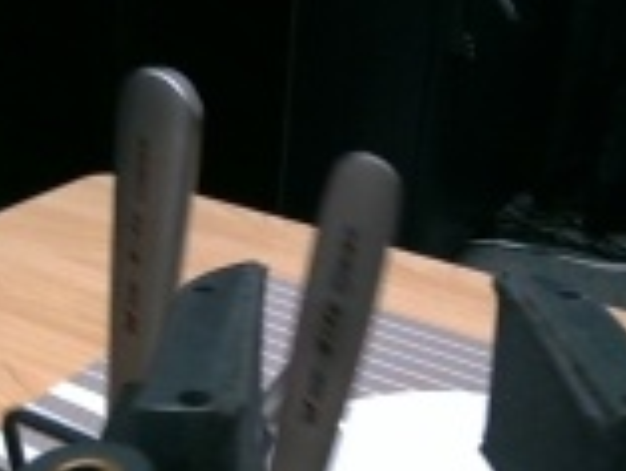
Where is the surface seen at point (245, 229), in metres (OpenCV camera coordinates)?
(-0.046, -0.004, 0.590)

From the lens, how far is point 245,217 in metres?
0.609

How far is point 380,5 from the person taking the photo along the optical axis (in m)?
1.517

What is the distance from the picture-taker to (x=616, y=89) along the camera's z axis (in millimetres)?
1967

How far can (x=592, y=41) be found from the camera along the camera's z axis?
6.525ft

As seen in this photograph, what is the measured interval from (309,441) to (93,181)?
565 millimetres

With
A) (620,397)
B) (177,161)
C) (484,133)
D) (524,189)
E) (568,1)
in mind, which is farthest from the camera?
(524,189)

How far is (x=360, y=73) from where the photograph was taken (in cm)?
156.6

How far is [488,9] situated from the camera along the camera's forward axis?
1.625 m

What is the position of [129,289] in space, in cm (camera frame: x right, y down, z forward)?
(-2.5, 0.8, 12.0)

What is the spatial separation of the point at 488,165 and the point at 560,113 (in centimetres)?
30.1

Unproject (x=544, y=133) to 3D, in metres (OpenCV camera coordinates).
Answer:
(0.554, -0.242, 2.100)

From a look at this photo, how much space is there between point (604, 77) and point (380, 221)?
79.72 inches

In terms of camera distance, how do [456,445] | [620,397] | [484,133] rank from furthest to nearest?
[484,133], [456,445], [620,397]

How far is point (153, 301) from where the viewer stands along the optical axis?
0.369ft

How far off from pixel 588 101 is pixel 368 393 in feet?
5.804

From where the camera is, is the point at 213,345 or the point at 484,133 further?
the point at 484,133

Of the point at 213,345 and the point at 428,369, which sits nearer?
the point at 213,345

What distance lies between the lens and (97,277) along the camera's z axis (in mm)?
520

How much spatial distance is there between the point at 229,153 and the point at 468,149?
494 millimetres

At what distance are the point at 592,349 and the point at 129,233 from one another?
2.56 inches

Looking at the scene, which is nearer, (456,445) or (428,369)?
(456,445)

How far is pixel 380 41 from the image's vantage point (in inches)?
60.42
